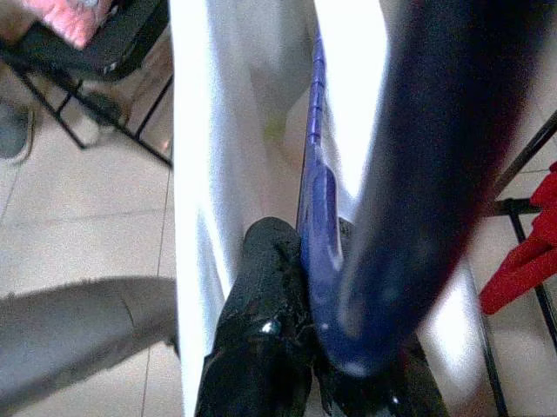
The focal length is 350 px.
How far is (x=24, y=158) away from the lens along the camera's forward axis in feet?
3.968

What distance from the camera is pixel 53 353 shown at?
0.289 metres

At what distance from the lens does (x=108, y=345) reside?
337mm

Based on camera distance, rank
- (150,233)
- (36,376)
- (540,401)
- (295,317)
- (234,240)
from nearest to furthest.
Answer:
(295,317) < (234,240) < (36,376) < (540,401) < (150,233)

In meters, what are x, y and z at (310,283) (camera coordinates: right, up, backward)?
(0.006, -0.015, -0.065)

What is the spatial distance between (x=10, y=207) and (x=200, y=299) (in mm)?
1347

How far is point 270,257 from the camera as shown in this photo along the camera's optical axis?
0.069 m

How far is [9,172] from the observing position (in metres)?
1.199

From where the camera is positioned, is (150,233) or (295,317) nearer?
(295,317)

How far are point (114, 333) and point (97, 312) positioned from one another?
27mm

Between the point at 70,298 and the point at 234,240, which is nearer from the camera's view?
the point at 234,240

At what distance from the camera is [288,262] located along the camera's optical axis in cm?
6.8

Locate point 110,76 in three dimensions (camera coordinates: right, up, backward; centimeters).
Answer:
(-36.3, 27.4, -74.5)

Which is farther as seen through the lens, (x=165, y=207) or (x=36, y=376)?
(x=165, y=207)

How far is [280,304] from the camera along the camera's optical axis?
2.38 inches

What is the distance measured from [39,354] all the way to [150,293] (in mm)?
147

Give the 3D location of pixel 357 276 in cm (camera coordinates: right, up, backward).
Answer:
(1.9, -1.7, -8.4)

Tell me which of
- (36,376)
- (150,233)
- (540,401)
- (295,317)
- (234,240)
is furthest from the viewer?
(150,233)

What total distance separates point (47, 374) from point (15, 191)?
44.34 inches

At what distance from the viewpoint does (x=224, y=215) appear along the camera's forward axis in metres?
0.089

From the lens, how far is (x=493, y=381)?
2.153 feet

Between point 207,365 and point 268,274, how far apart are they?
0.019 meters

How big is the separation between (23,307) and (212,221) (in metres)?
0.296
